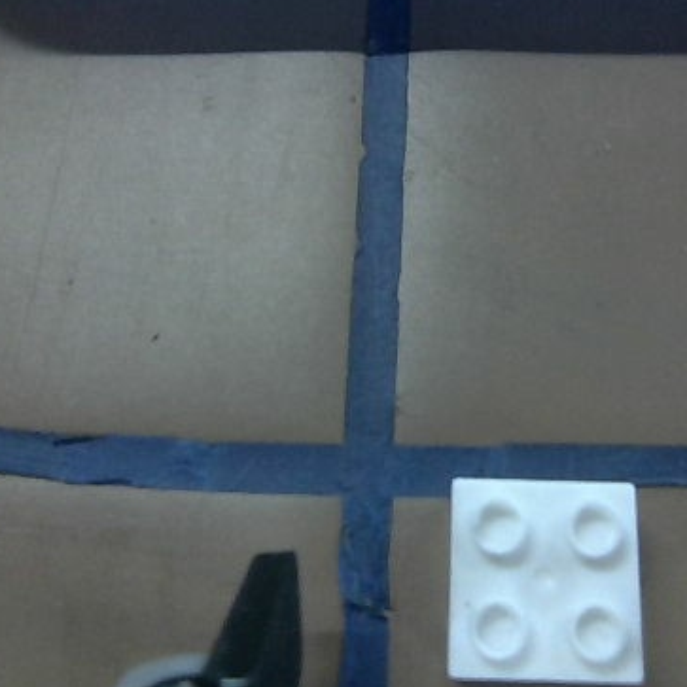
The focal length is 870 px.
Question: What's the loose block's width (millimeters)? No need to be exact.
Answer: about 32 mm

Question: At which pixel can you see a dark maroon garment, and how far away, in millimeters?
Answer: not in view

